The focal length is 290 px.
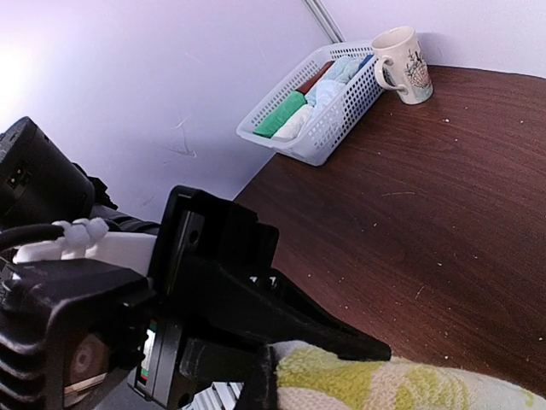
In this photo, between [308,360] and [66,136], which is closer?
[308,360]

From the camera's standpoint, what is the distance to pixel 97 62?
0.486 m

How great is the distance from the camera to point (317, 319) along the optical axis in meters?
0.123

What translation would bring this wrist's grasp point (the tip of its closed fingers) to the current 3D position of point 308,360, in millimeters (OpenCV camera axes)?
(7, -8, -16)

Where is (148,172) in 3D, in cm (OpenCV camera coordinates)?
(-30.4, -7.1, 63.4)

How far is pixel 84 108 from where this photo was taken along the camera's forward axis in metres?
0.509

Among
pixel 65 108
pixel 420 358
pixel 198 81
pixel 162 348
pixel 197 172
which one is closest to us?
pixel 162 348

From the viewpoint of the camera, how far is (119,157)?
1.926 feet

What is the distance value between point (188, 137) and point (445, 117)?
0.553 metres

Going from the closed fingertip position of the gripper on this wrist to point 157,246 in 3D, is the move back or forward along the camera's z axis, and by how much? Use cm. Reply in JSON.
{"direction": "forward", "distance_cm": 2.0}

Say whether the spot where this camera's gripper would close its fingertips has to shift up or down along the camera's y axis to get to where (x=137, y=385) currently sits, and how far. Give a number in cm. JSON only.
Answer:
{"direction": "down", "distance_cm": 2.7}

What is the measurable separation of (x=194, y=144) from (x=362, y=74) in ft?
1.350

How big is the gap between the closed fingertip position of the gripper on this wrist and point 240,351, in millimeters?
16

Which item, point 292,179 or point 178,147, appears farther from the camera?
point 178,147

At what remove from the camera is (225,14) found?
581 mm

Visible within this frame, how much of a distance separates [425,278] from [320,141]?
31.1 cm

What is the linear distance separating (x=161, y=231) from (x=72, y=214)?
5.7 cm

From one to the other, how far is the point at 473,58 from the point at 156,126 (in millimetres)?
706

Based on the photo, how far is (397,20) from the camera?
0.528 m

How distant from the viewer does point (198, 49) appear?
1.923 feet

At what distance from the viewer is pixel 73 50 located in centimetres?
44.9

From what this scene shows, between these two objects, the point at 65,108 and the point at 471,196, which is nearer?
the point at 471,196

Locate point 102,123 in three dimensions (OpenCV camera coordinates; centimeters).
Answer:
(-38.4, -17.5, 54.1)

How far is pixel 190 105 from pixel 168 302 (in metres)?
0.608

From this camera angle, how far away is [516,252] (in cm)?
25.7

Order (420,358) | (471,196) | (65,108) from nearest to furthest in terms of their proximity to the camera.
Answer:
(420,358) < (471,196) < (65,108)

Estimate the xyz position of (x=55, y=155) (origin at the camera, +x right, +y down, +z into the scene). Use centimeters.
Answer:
(-11.1, -2.3, 11.4)
